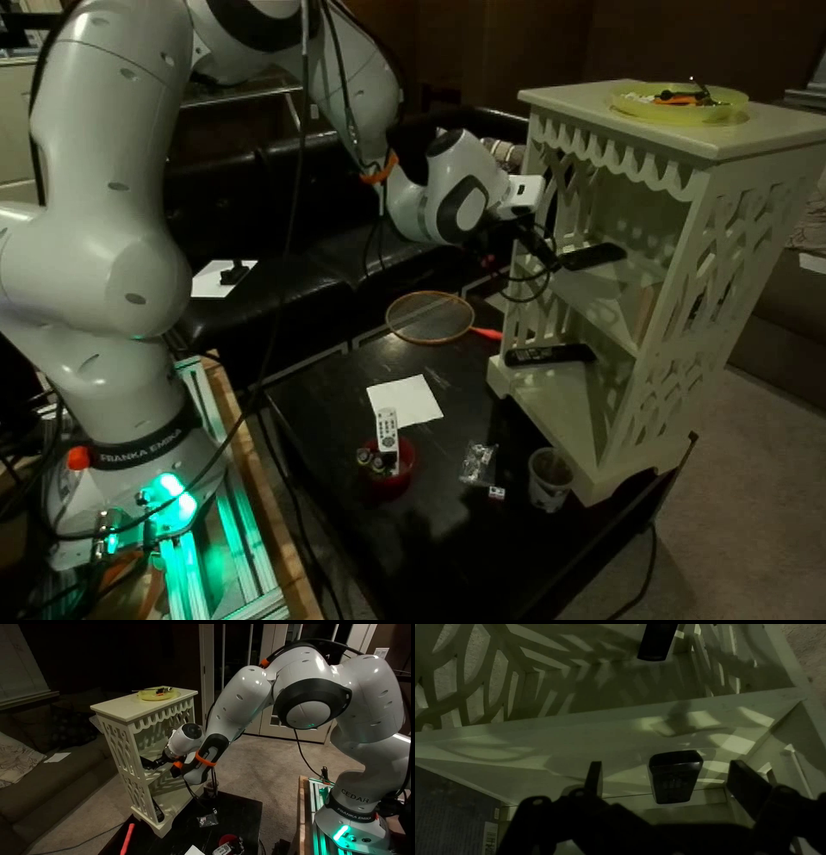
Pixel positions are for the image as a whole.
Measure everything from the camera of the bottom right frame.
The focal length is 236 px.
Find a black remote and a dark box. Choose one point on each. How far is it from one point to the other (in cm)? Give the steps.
Black remote: at (676, 778), depth ~ 25.4 cm
Dark box: at (450, 816), depth ~ 26.3 cm
Difference in the image plane ~ 25.3 cm
Depth difference = 26.3 - 25.4 = 0.9 cm
Distance = sqrt(difference in the image plane**2 + depth difference**2) = sqrt(25.3**2 + 0.9**2) = 25.3 cm
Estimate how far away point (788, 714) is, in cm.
18.7
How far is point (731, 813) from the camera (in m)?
0.345
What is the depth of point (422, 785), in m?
0.237
